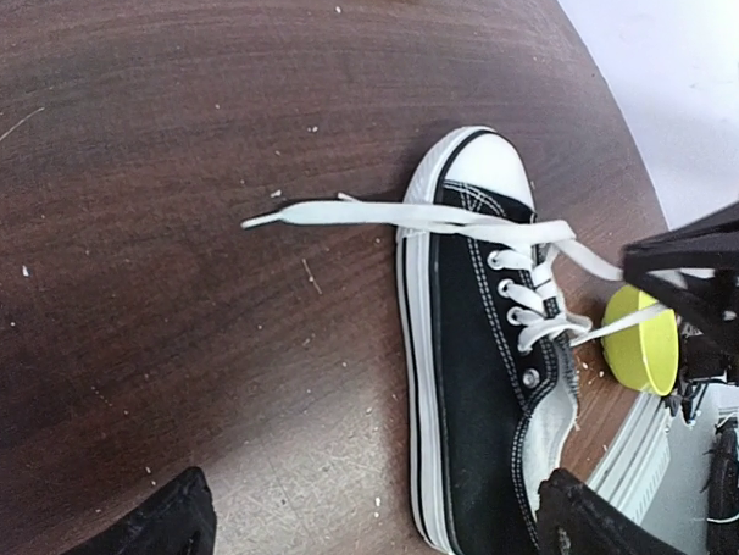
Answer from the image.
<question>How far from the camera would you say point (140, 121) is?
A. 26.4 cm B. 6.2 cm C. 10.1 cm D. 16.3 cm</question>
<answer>D</answer>
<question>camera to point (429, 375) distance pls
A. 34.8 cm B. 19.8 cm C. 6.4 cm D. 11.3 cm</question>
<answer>B</answer>
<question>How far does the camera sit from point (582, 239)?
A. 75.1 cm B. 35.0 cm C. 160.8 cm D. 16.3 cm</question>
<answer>B</answer>
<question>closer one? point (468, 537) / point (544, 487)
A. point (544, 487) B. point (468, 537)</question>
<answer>A</answer>
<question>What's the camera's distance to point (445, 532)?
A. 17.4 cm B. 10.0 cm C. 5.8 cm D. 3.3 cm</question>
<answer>A</answer>
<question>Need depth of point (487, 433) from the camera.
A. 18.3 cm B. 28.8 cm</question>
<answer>A</answer>
